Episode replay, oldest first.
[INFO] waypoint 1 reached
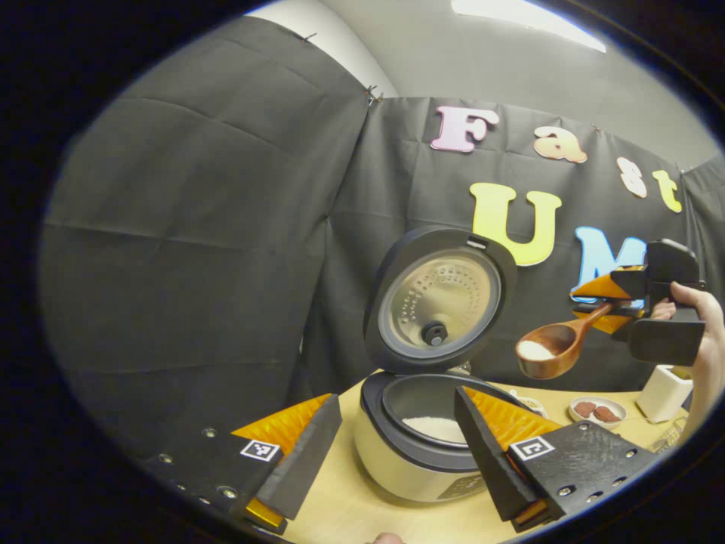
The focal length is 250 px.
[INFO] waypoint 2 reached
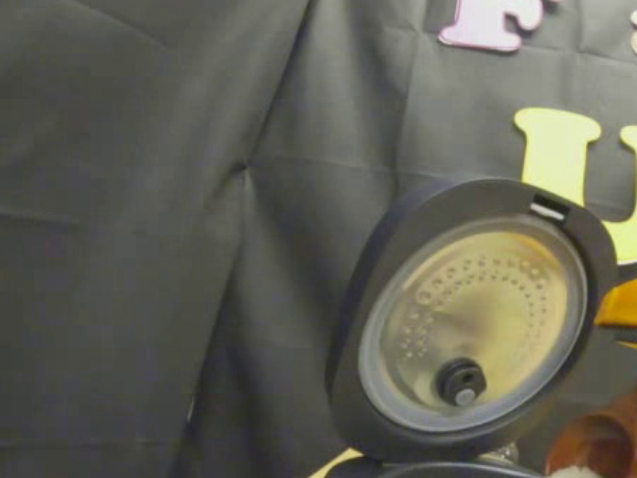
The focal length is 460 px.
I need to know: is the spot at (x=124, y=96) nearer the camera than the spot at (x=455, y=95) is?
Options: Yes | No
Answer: Yes
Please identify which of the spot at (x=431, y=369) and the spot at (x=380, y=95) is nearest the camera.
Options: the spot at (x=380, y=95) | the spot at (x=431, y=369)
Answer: the spot at (x=431, y=369)
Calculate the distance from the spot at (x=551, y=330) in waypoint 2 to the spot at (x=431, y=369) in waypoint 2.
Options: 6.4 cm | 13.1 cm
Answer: 13.1 cm
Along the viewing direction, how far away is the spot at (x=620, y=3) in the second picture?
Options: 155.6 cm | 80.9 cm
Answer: 80.9 cm
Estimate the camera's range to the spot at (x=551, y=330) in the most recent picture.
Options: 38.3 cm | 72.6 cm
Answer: 38.3 cm
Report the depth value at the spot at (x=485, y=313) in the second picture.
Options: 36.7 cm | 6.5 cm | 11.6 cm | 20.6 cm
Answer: 36.7 cm
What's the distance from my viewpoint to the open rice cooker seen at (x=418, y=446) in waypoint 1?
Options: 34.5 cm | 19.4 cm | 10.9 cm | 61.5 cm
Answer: 19.4 cm
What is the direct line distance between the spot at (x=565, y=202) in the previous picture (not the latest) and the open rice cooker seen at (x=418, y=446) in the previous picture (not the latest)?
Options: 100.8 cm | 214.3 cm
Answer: 100.8 cm
